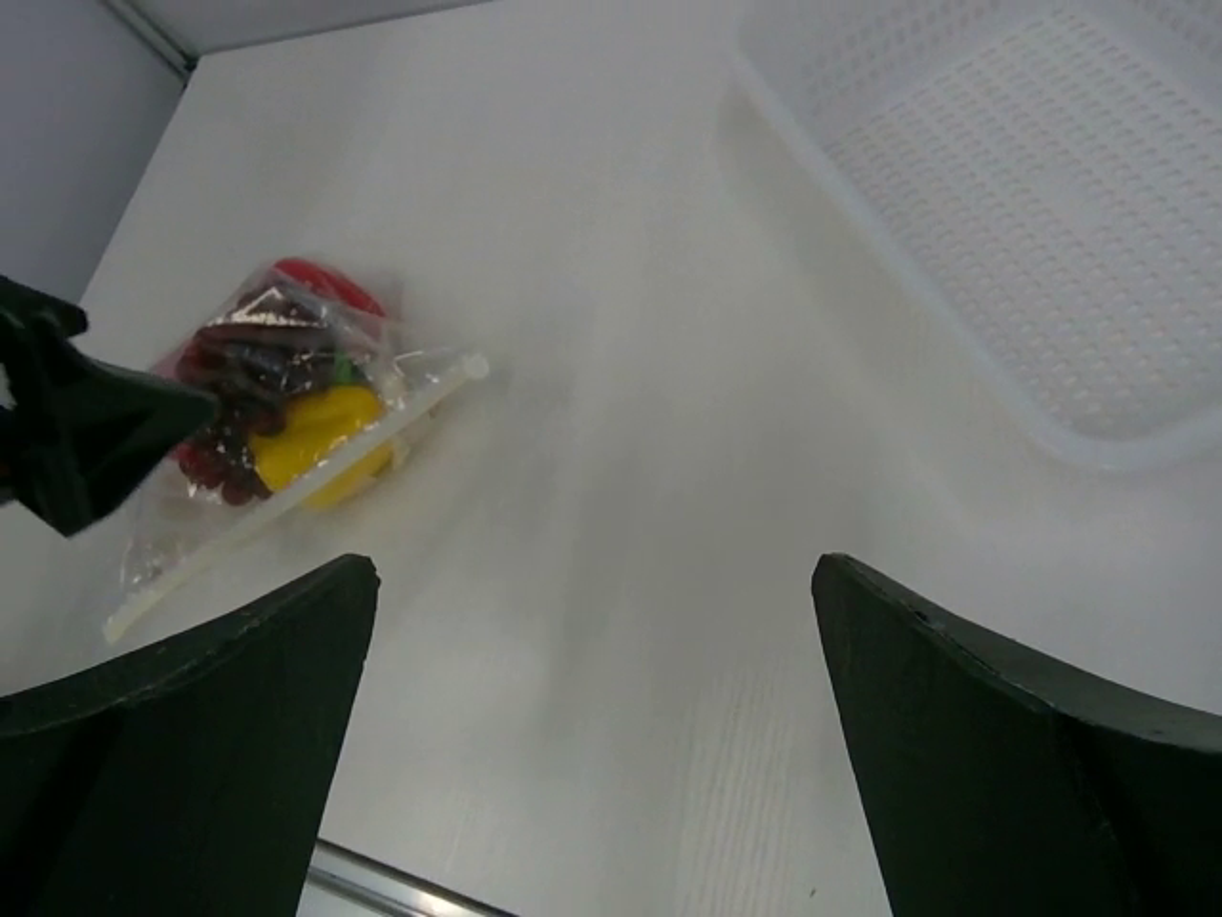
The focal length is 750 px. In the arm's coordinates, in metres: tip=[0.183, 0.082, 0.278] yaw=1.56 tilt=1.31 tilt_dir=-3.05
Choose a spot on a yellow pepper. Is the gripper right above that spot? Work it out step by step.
Yellow pepper: pixel (319, 421)
Going straight down, the gripper lands at: (781, 708)
Offset right in the picture: about -0.272 m
Offset up in the picture: about 0.180 m
Picture right, in the arm's axes = (cos(yaw), sin(yaw)) = (cos(1.56), sin(1.56)) = (0.011, 1.000)
Picture up, in the arm's axes = (-sin(yaw), cos(yaw)) = (-1.000, 0.011)
Move = offset right * picture right + offset up * picture up = -0.272 * (0.011, 1.000) + 0.180 * (-1.000, 0.011) = (-0.183, -0.270) m
New position = tip + move = (0.183, 0.082) + (-0.183, -0.270) = (0.000, -0.188) m
Distance to move = sqrt((-0.183)^2 + (-0.270)^2) = 0.326 m
Lined up (within 0.02 m)? 0.326 >= 0.02, so no
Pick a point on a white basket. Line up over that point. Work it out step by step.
White basket: pixel (1020, 148)
Going straight down, the gripper lands at: (781, 708)
Offset right in the picture: about 0.173 m
Offset up in the picture: about 0.315 m
Picture right, in the arm's axes = (cos(yaw), sin(yaw)) = (cos(1.56), sin(1.56)) = (0.011, 1.000)
Picture up, in the arm's axes = (-sin(yaw), cos(yaw)) = (-1.000, 0.011)
Move = offset right * picture right + offset up * picture up = 0.173 * (0.011, 1.000) + 0.315 * (-1.000, 0.011) = (-0.313, 0.176) m
New position = tip + move = (0.183, 0.082) + (-0.313, 0.176) = (-0.130, 0.258) m
Distance to move = sqrt((-0.313)^2 + 0.176^2) = 0.359 m
Lined up already (within 0.02 m)? 0.359 >= 0.02, so no
